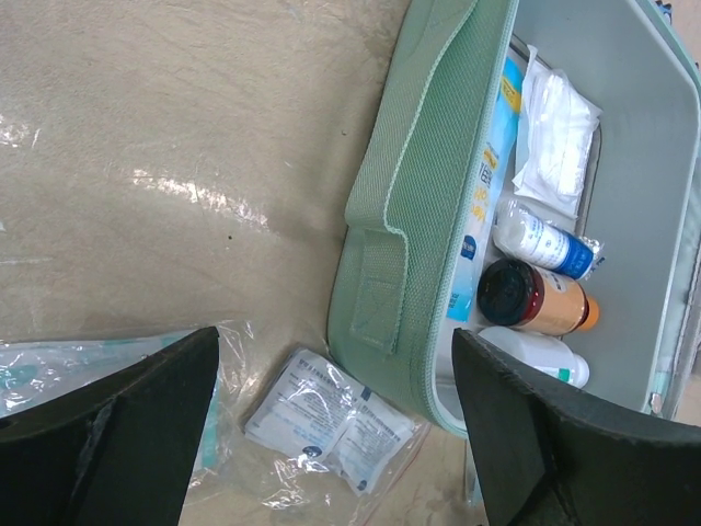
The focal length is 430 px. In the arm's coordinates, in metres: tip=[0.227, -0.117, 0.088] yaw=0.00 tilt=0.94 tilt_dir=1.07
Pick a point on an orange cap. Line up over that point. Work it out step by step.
Orange cap: at (593, 317)
Spot straight below the gripper: (254, 307)
Offset right in the image ≈ 0.243 m
Offset up in the image ≈ -0.022 m
Image right, in the arm's axes = (cos(yaw), sin(yaw)) = (cos(0.00), sin(0.00)) = (1.000, 0.000)
Image up, in the arm's axes = (-sin(yaw), cos(yaw)) = (0.000, 1.000)
Move = offset right × image right + offset up × image up = 0.243 × (1.000, 0.000) + (-0.022) × (0.000, 1.000) = (0.243, -0.022) m
Target = tip + move = (0.227, -0.117) + (0.243, -0.022) = (0.470, -0.139) m
Distance to move = √(0.243² + (-0.022)²) = 0.244 m
Already lined up (within 0.02 m)? 0.244 ≥ 0.02, so no
